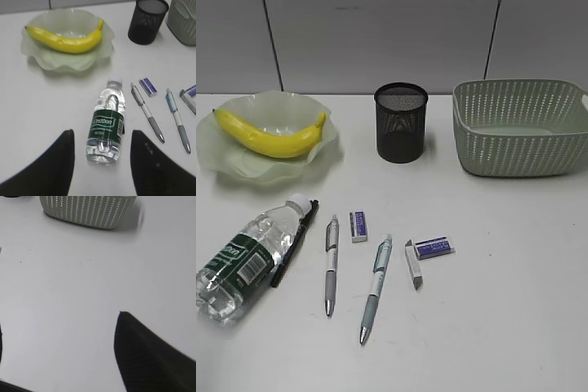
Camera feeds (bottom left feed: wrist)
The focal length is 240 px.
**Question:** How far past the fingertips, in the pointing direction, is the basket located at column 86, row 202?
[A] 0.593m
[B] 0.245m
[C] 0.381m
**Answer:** [C]

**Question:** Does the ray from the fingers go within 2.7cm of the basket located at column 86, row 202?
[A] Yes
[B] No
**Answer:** [B]

